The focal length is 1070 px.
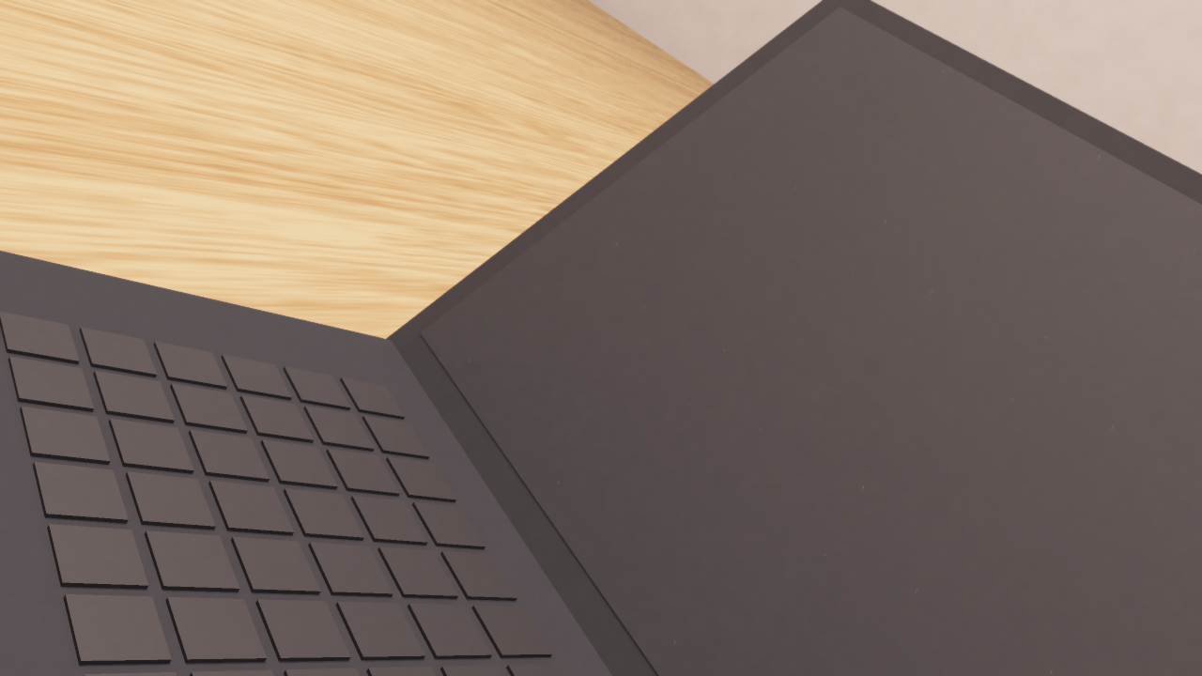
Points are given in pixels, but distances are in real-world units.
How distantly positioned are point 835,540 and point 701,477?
1.63 inches

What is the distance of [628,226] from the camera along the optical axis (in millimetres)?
355

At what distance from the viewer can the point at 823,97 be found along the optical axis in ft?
1.164

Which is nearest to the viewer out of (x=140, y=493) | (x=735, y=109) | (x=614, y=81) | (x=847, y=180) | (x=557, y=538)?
(x=140, y=493)

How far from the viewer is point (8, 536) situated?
0.660ft

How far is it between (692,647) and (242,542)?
11.0 centimetres

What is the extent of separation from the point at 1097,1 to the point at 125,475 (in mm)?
2907

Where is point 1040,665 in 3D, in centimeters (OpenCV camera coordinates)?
(9.5, 7.1, 23.2)

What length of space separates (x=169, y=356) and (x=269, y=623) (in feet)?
0.314

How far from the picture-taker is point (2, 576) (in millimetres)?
192

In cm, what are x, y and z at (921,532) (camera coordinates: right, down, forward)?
(7.7, 4.7, 25.9)

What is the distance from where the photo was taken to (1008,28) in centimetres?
276.6

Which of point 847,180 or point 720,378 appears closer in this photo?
point 720,378

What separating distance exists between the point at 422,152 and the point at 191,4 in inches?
6.69

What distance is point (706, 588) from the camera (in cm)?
27.2

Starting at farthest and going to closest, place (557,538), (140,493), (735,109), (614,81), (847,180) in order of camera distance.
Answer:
1. (614,81)
2. (735,109)
3. (847,180)
4. (557,538)
5. (140,493)

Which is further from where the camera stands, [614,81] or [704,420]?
[614,81]

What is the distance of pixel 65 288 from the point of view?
0.285 m

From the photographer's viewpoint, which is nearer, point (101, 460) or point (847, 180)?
point (101, 460)

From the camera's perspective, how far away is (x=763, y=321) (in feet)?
1.025

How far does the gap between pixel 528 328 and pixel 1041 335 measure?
0.154 metres

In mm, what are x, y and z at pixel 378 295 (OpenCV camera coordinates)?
(-89, -17, 429)

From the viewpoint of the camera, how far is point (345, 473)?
280mm
